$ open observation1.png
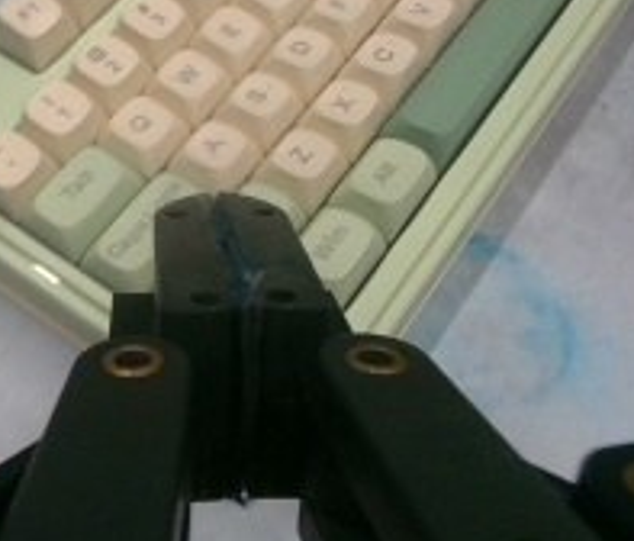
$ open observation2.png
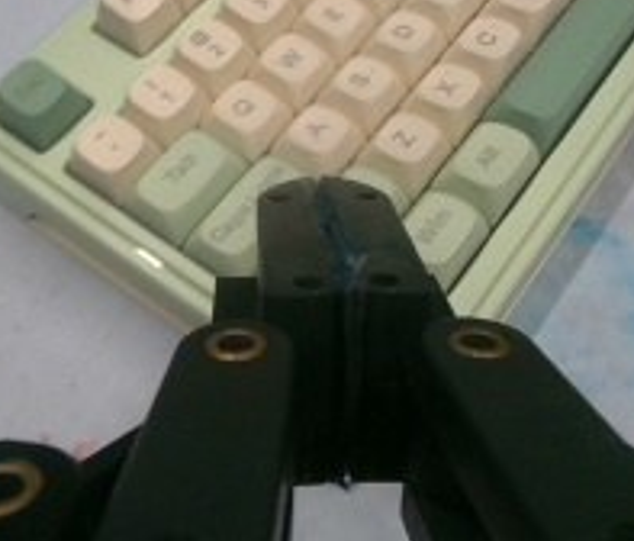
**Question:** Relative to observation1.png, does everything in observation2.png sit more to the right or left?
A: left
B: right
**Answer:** B

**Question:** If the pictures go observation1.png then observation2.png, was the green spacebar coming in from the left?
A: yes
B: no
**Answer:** A

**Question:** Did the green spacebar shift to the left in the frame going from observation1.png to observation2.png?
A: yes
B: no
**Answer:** B

